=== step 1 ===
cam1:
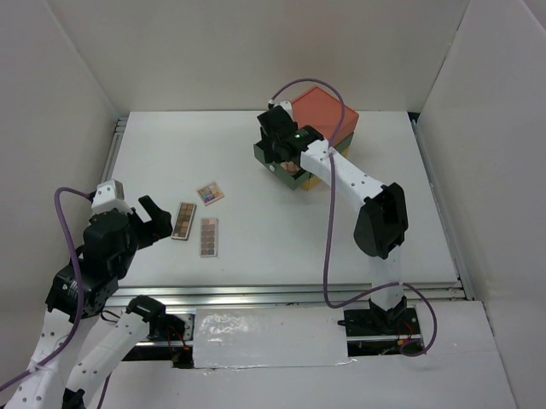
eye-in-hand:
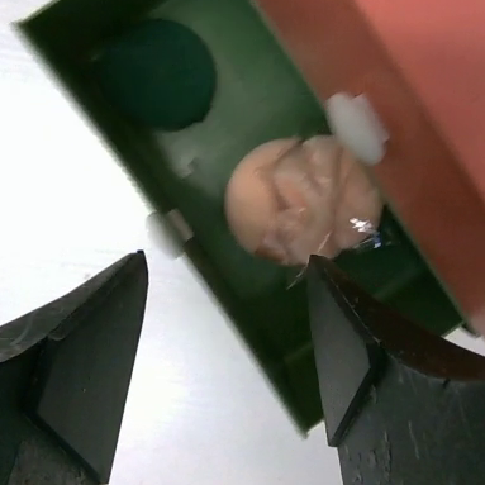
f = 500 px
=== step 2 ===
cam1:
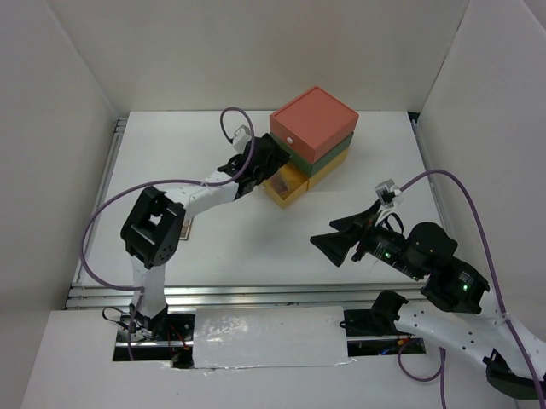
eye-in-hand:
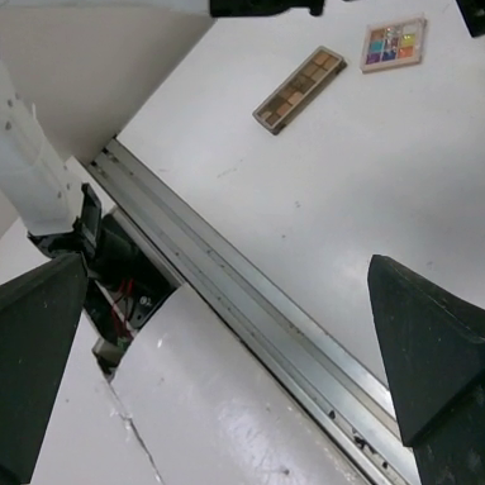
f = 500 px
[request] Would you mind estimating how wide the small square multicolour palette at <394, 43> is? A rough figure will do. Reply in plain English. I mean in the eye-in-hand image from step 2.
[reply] Side to side, the width of the small square multicolour palette at <394, 43> is about 0.07 meters.
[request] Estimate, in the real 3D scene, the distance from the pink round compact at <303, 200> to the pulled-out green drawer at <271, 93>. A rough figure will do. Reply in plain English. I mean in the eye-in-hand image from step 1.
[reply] The real-world distance between the pink round compact at <303, 200> and the pulled-out green drawer at <271, 93> is approximately 0.06 meters.
